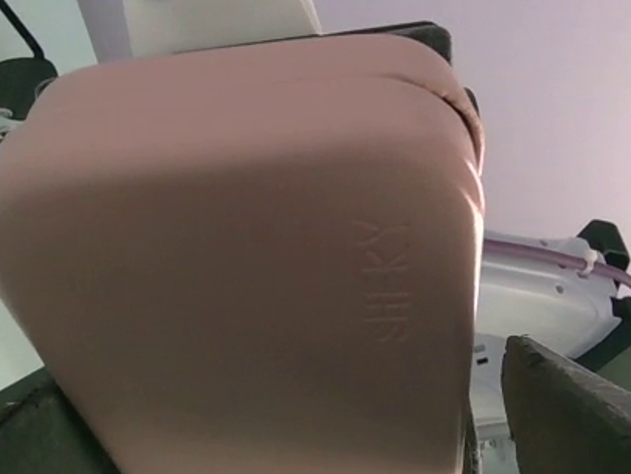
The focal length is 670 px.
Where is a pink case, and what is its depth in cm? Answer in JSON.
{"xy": [227, 213], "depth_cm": 8.4}
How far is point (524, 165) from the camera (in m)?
0.771
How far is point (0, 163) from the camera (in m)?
0.084
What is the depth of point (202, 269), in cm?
9.0
